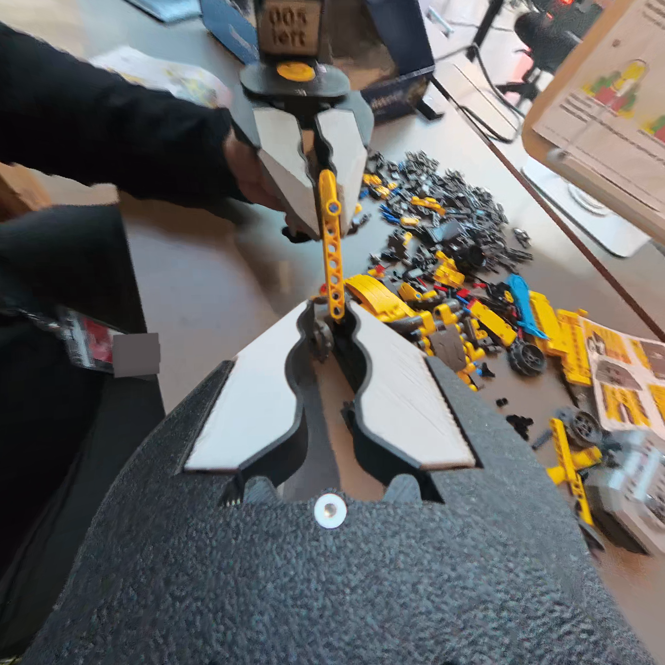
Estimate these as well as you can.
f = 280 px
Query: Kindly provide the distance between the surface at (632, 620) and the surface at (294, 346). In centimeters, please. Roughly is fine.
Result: About 36 cm.
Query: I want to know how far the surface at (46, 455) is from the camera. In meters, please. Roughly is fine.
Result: Maybe 0.24 m.
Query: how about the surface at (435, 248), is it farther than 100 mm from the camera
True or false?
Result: True
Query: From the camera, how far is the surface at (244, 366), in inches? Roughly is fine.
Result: The surface at (244, 366) sits about 4 in away.
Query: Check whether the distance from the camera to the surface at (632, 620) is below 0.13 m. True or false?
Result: False
